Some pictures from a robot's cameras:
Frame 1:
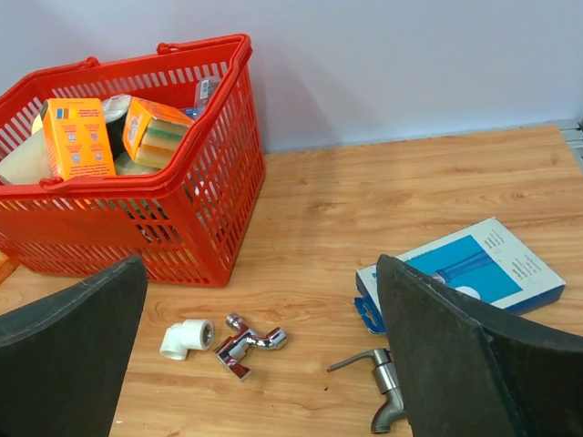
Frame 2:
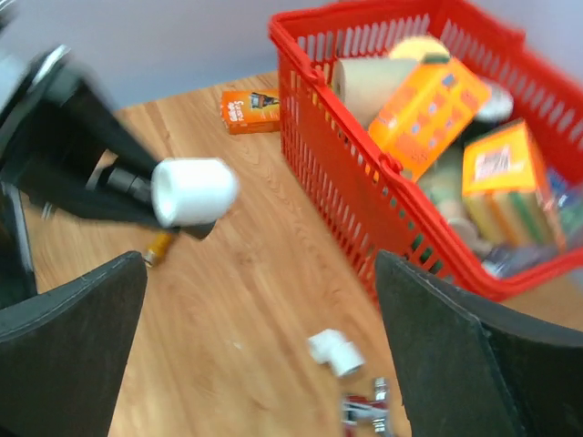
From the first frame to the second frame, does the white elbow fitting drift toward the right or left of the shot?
Right
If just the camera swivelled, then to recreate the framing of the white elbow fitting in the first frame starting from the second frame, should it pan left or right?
Right
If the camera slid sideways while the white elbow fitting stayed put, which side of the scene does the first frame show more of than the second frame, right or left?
Right
